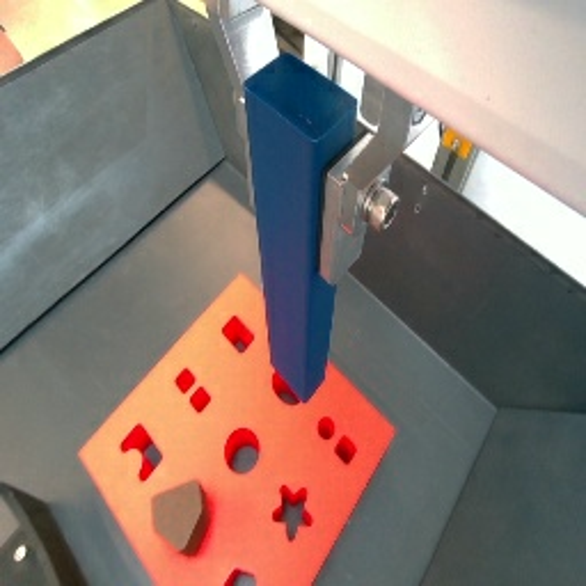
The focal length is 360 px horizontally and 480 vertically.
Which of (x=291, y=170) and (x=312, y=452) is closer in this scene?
(x=291, y=170)

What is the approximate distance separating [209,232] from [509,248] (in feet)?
1.286

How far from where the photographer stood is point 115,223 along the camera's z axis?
0.521m

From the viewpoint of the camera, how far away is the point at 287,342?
0.627 ft

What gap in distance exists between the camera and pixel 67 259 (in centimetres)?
49.0

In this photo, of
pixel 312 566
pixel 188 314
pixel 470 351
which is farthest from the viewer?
pixel 188 314

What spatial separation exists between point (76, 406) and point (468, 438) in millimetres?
470

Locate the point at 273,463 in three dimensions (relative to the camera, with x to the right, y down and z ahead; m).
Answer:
(-0.013, 0.128, 0.356)

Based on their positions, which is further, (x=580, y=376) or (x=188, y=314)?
(x=188, y=314)

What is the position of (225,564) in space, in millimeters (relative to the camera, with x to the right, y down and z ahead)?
(-55, 183, 319)

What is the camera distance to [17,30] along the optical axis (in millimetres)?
1610

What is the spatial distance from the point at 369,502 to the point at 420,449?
0.252ft

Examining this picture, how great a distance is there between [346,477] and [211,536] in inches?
5.30

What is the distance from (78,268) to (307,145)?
488mm

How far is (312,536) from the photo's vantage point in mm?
329

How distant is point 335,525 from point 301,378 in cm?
18.8

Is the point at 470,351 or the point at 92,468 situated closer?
the point at 92,468

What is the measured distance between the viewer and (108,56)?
517 millimetres

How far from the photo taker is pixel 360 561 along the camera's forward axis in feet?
1.196

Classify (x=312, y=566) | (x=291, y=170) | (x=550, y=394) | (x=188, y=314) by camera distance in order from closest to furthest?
(x=291, y=170) < (x=312, y=566) < (x=550, y=394) < (x=188, y=314)

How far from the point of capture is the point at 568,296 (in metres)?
0.324

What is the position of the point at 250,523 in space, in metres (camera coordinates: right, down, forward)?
(-0.033, 0.162, 0.333)

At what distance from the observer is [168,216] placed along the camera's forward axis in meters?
0.558
